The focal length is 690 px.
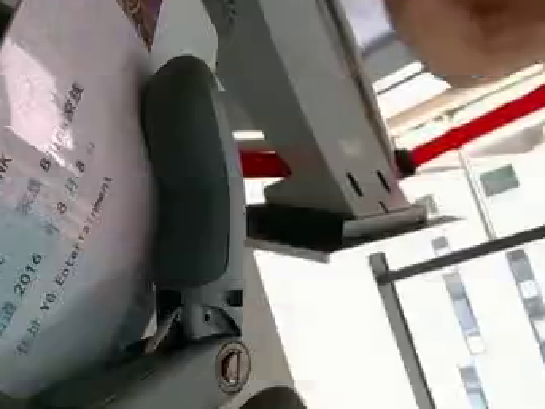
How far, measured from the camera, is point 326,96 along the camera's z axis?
1363 millimetres

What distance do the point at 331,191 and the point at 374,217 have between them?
0.090 m

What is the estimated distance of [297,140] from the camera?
126.8 cm

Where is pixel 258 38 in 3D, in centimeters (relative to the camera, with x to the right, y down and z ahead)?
(-3.2, -30.7, 130.2)

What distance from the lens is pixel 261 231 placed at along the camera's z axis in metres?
1.262

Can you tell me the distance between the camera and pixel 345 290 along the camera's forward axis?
3649 mm

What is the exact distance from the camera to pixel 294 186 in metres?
1.284

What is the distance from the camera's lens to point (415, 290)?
3.942m

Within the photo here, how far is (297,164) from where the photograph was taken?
4.176 ft

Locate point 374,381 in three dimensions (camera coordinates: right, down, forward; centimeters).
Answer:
(50.4, 90.2, 356.3)

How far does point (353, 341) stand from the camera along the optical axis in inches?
139.87

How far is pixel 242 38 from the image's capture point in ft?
4.336

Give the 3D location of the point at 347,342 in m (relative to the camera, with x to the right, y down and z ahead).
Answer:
(0.360, 0.695, 3.494)
